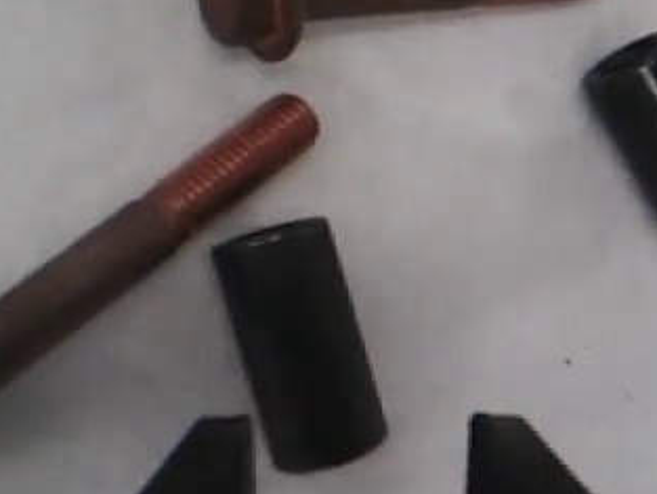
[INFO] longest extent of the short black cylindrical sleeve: 3 cm
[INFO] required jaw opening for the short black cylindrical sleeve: 2 cm
